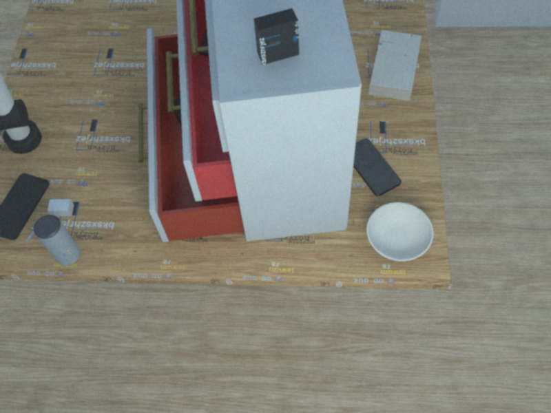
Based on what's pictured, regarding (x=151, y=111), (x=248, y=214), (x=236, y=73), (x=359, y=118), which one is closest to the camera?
(x=236, y=73)

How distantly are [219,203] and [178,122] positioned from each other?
0.246 meters

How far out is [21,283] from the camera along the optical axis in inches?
90.13

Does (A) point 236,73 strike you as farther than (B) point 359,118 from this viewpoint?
No

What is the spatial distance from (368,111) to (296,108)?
562mm

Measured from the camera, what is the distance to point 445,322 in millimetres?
2143

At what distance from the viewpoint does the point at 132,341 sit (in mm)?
2164

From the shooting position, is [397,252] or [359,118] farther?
[359,118]

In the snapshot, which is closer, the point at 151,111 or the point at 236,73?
the point at 236,73

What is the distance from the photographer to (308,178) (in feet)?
3.868

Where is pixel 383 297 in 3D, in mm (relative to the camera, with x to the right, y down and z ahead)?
(368, 307, 2197)

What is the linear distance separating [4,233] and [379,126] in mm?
866

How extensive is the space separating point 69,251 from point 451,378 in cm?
130.2

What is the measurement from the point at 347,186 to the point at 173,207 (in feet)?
1.328

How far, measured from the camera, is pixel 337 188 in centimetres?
122.2

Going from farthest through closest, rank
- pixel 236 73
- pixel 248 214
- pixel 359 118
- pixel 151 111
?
pixel 359 118 → pixel 151 111 → pixel 248 214 → pixel 236 73

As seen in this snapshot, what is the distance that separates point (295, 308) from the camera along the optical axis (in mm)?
2192

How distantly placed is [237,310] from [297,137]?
1238 millimetres

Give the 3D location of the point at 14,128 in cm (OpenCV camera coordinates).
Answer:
(-58.5, -17.5, 145.1)

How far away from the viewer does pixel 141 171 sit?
4.823 feet

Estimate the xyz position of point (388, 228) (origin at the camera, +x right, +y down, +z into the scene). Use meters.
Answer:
(0.238, 0.046, 1.364)

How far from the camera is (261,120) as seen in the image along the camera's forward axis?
1.014 metres

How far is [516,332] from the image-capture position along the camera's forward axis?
2.115m
